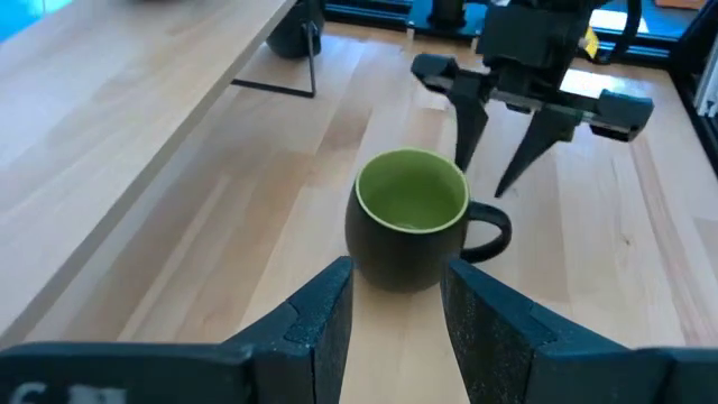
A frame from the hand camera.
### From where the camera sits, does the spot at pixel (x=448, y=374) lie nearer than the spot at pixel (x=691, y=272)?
Yes.

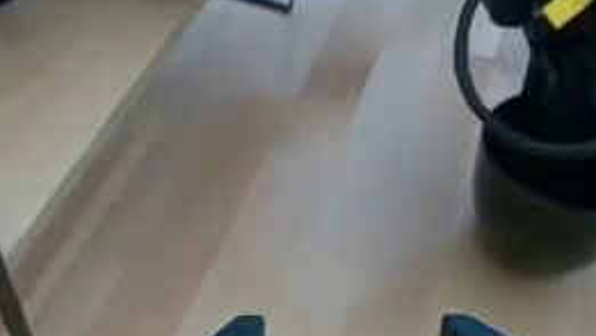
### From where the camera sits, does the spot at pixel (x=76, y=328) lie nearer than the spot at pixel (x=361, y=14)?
Yes.

